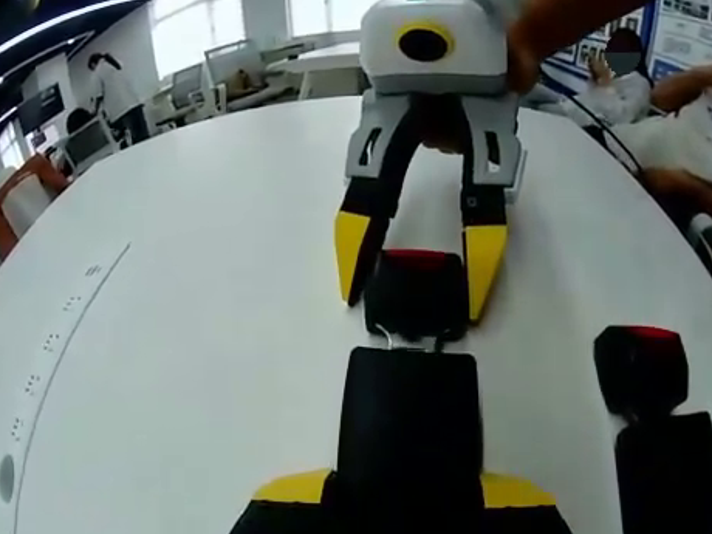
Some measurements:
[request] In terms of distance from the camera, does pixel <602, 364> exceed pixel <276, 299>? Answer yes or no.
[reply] No.
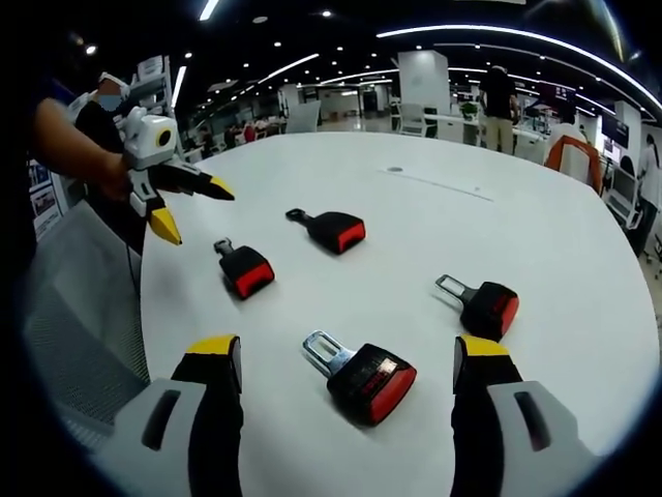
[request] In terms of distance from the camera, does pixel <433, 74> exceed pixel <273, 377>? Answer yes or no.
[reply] Yes.
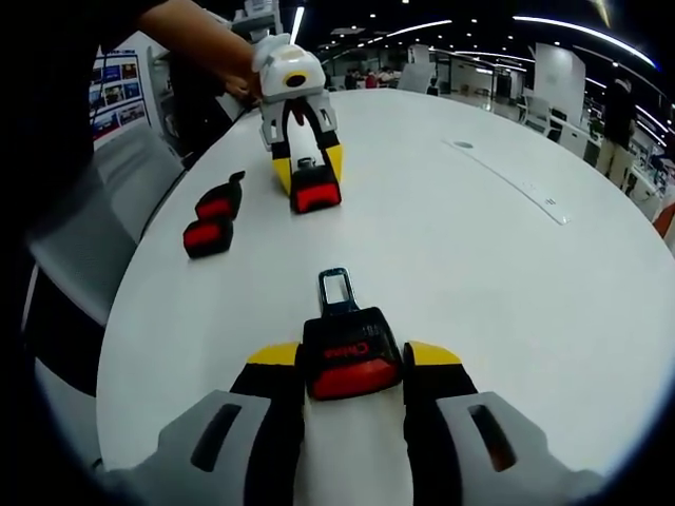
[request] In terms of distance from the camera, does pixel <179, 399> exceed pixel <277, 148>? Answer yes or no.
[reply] No.
